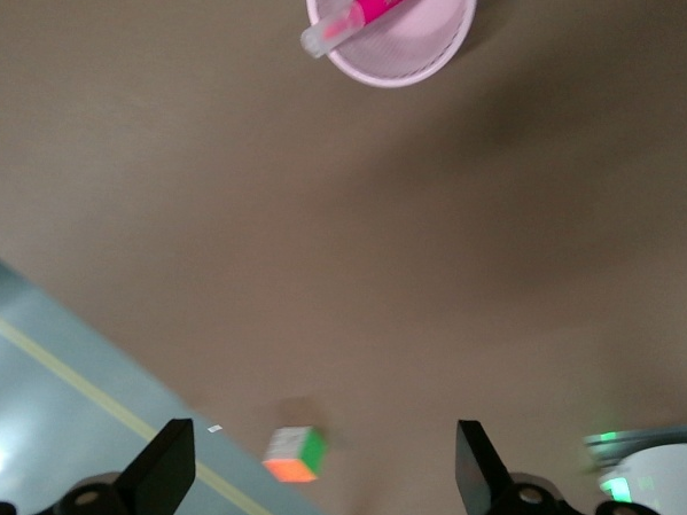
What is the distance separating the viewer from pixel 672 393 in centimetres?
47.5

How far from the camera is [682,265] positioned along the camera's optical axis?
0.38 m

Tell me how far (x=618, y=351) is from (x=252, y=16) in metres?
0.47

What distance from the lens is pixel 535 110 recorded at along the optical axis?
1.094 ft

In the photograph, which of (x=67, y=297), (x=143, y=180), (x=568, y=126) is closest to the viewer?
(x=568, y=126)

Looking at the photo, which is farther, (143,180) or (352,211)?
(143,180)

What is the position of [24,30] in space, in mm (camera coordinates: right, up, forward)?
(-277, 198, 395)

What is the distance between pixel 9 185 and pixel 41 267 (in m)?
0.13

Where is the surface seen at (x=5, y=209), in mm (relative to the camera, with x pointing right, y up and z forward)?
(-409, 58, 545)

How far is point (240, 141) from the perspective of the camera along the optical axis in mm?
411

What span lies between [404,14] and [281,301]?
334mm

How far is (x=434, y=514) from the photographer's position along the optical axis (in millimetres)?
783

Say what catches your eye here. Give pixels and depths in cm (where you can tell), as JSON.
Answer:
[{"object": "pink cup", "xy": [432, 40]}, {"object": "colour cube", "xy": [296, 454], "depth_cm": 65.2}, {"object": "pink marker", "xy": [364, 9], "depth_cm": 24.7}]

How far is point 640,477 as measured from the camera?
20.68 inches

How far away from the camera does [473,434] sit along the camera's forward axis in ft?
0.44

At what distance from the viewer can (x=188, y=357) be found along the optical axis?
2.132 ft

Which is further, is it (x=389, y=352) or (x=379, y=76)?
(x=389, y=352)

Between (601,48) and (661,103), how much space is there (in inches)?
2.42
